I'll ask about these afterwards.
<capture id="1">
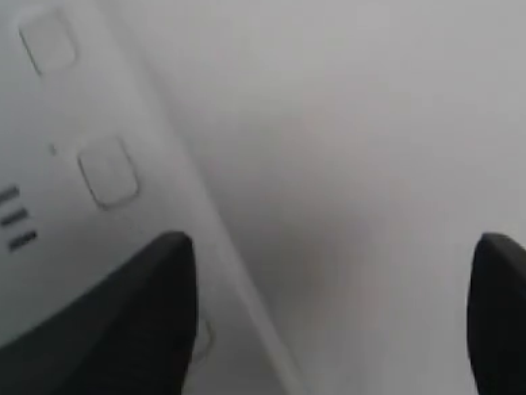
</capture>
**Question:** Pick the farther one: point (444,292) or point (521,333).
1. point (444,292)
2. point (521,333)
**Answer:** 1.

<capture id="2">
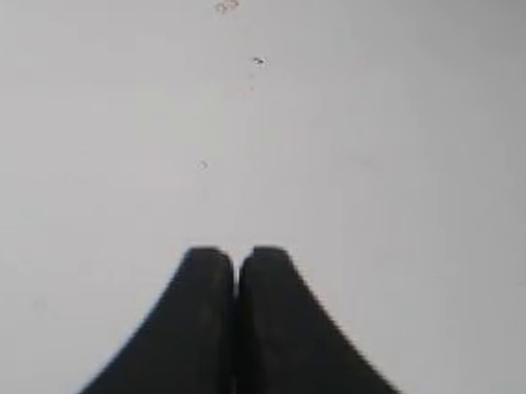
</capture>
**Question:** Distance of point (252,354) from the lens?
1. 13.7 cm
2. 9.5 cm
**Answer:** 2.

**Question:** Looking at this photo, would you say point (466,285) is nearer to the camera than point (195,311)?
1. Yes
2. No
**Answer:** 2.

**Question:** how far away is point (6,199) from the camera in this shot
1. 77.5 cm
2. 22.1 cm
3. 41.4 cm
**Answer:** 3.

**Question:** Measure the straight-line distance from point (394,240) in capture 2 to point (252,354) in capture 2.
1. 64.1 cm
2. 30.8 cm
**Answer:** 2.

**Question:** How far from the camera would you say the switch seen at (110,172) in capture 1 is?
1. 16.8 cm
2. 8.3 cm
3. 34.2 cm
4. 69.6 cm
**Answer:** 1.

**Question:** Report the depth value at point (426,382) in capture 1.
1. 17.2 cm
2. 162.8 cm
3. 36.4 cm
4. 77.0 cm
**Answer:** 1.

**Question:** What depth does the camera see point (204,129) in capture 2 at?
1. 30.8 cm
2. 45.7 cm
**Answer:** 2.

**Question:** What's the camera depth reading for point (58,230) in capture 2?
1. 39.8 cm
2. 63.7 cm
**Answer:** 1.

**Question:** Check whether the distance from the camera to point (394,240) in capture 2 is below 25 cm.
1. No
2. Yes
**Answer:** 1.

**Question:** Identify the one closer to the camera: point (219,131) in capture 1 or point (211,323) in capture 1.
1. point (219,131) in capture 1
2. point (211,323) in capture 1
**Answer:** 2.

